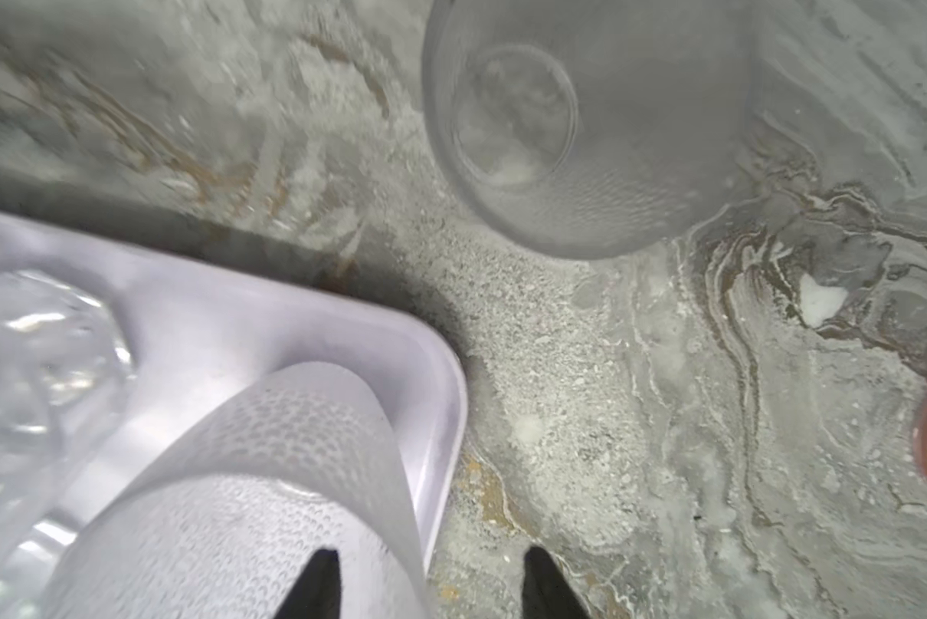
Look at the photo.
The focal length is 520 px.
Prompt: A stop to keep the frosted whitish tumbler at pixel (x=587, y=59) from being dragged toward the gripper should go on which side of the frosted whitish tumbler, left or right, in the camera's view?
Response: Left.

Prompt: To push the tray at pixel (x=214, y=324) out of the shot without it ever being centred, should the camera turn left or right?
Response: Right.

Prompt: In normalised coordinates running from -1 at the left edge to +1 at the right edge, is the tray at pixel (x=214, y=324)'s horizontal coordinate negative or positive?
Response: Negative.

